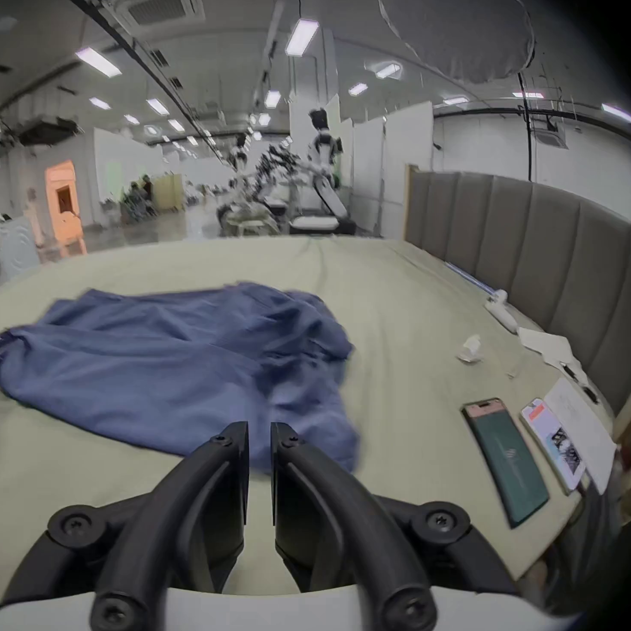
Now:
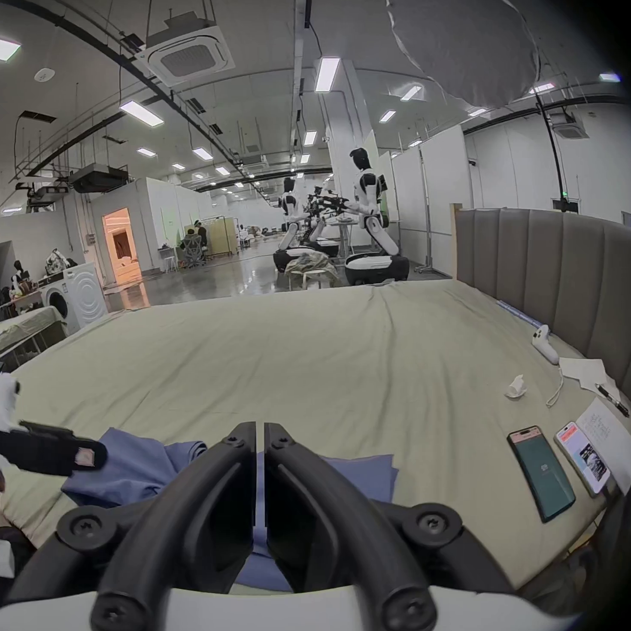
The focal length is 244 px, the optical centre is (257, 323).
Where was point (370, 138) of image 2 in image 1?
[334, 103]
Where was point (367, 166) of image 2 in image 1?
[324, 126]
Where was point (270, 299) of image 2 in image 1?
[196, 245]
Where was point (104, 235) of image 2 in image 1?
[46, 189]
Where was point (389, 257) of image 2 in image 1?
[335, 219]
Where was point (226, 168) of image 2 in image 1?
[181, 123]
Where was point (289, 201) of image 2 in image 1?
[239, 157]
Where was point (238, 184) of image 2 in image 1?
[192, 140]
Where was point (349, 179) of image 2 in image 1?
[304, 139]
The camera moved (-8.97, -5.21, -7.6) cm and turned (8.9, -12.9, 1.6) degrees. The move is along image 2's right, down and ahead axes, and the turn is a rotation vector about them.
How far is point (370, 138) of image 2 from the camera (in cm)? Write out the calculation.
Match in image 1: (334, 103)
Lens distortion: too large to triangulate
Estimated depth ~ 269.0 cm
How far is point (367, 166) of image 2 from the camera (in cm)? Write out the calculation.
Match in image 1: (324, 126)
Lens distortion: too large to triangulate
Estimated depth ~ 206.2 cm
